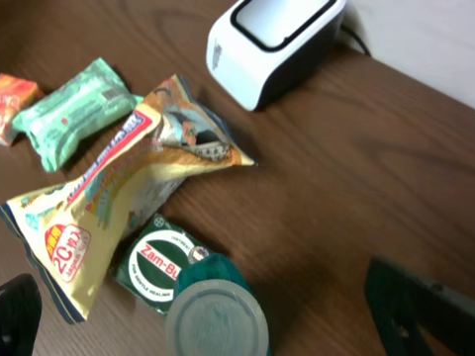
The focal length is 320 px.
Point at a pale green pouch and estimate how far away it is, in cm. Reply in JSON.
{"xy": [92, 100], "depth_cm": 32.6}
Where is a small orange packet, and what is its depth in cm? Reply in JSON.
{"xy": [13, 94], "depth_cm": 34.5}
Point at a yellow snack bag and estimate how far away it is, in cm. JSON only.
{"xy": [70, 219], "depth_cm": 21.5}
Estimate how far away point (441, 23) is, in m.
0.289
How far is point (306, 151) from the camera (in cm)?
31.3
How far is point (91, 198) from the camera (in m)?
0.221
